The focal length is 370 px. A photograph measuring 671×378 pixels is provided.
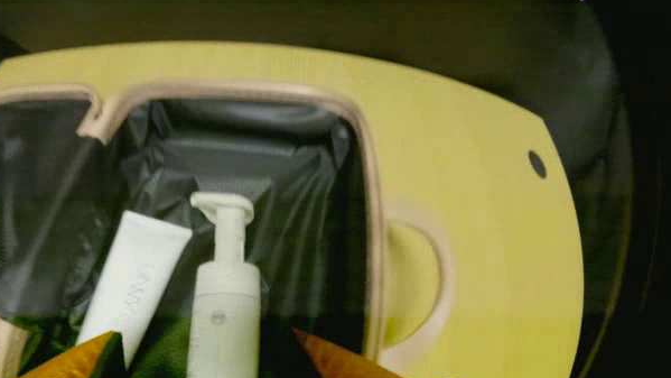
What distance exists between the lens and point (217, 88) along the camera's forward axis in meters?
0.28

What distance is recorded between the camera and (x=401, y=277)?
0.31 metres

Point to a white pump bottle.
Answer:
(220, 340)

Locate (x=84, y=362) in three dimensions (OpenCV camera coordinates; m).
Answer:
(-0.081, 0.069, 0.091)

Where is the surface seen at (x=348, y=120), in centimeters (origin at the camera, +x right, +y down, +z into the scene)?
(1.3, -6.1, 29.3)

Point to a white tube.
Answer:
[134,289]

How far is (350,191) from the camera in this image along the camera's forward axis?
0.903 feet

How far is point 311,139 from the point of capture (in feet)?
1.03

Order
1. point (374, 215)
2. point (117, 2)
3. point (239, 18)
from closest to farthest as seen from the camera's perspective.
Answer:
point (374, 215)
point (117, 2)
point (239, 18)

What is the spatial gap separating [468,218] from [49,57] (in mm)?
541

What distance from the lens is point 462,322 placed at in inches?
11.80

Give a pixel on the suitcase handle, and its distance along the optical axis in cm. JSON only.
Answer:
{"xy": [418, 289], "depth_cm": 31.0}

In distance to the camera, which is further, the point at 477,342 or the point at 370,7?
the point at 370,7

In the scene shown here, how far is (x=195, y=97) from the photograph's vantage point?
0.28 meters

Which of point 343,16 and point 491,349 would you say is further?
point 343,16

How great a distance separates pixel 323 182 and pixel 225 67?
0.770 ft

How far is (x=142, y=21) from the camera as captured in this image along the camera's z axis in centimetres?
39.2

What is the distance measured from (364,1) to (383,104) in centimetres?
21.5

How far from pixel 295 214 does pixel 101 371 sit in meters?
0.21

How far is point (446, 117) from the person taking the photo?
44.4 centimetres
